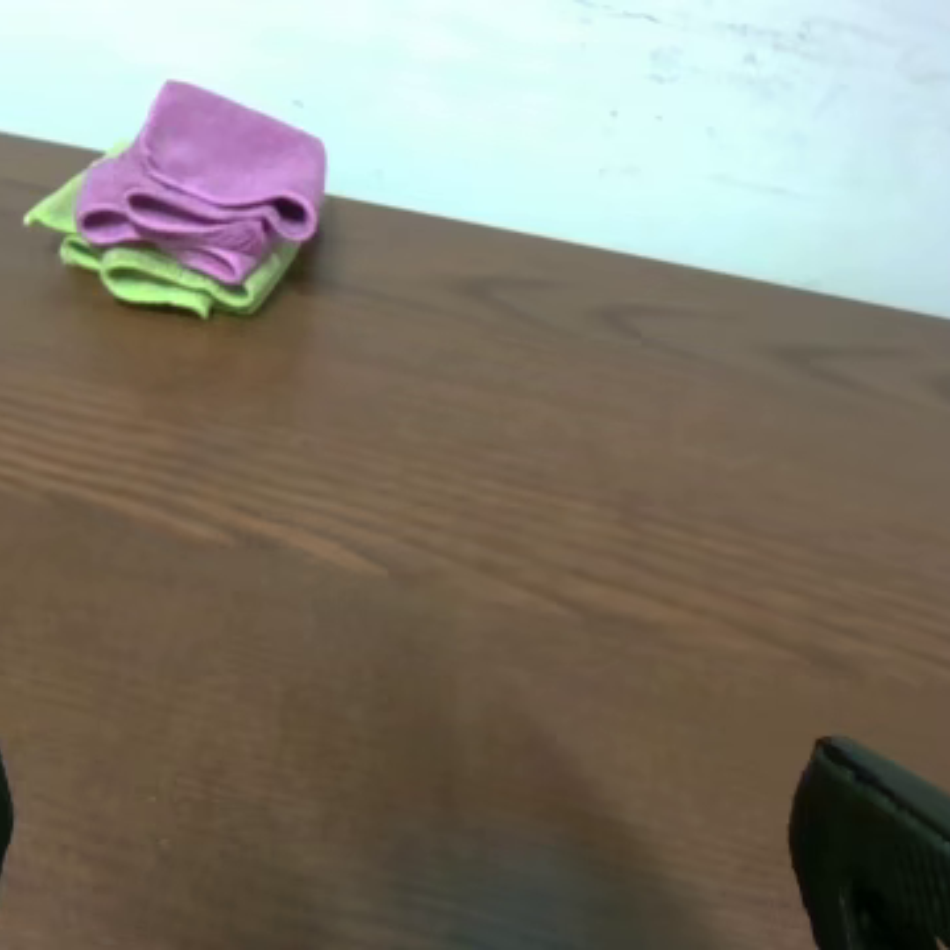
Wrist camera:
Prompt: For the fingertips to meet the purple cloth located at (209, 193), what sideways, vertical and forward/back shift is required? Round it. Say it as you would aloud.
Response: Left nine centimetres; up one centimetre; forward thirty-seven centimetres

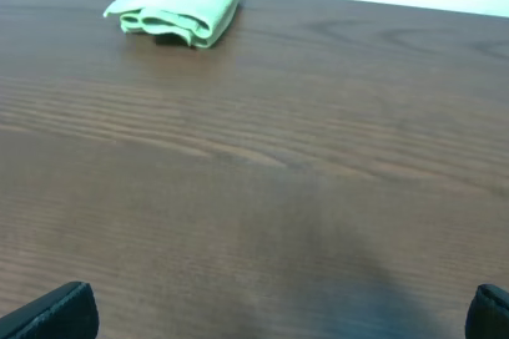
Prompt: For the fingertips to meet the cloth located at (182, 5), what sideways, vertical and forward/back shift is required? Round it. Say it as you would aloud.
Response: Left eleven centimetres; up three centimetres; forward forty centimetres

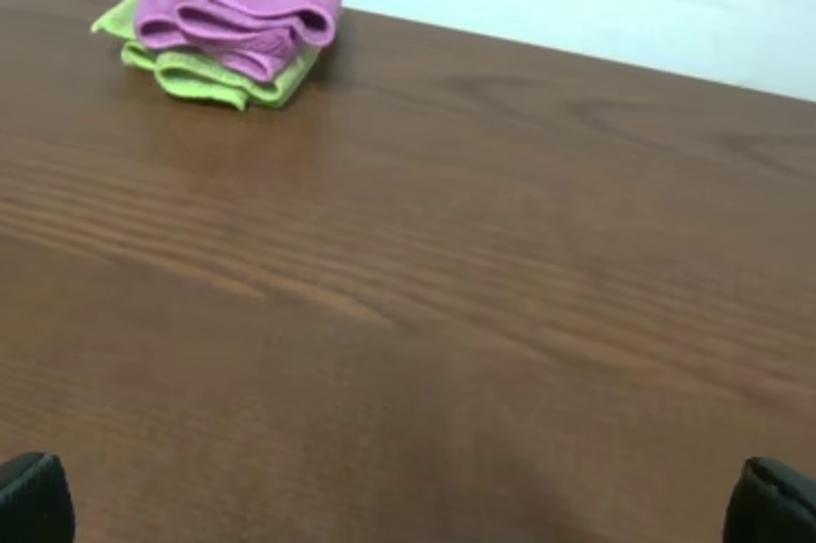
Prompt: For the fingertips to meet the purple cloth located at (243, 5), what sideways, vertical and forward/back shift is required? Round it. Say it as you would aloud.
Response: Left nine centimetres; up one centimetre; forward thirty-eight centimetres

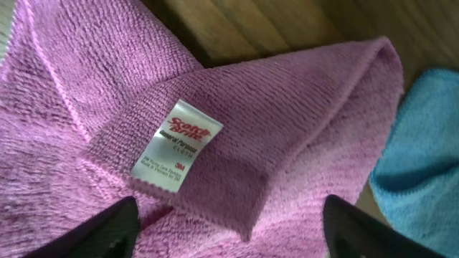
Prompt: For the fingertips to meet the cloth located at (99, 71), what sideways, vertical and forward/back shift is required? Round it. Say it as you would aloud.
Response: Left six centimetres; up five centimetres; forward four centimetres

